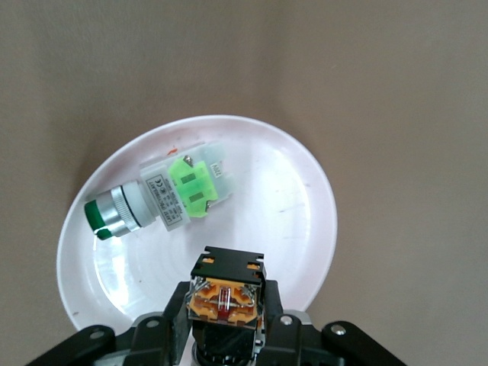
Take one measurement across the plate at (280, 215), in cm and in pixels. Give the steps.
Physical span ≈ 17.7 cm
Opposite edges: (60, 237), (334, 202)
Span in the image = √((334 − 60)² + (237 − 202)²) = 276 px
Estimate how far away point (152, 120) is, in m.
0.17
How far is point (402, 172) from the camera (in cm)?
25.8
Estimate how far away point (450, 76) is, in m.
0.25
